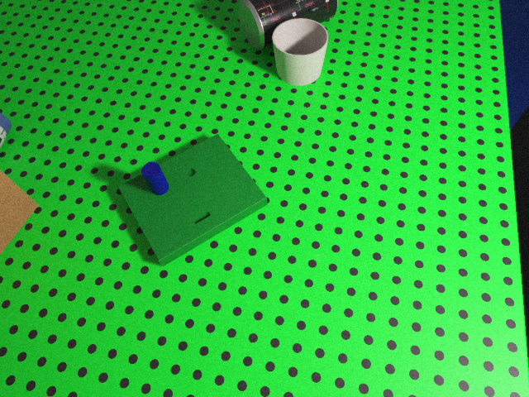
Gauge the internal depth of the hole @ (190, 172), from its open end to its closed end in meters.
0.003
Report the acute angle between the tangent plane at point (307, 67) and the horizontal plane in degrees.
85
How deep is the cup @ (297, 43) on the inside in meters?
0.049
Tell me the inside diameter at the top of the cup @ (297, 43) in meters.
0.064
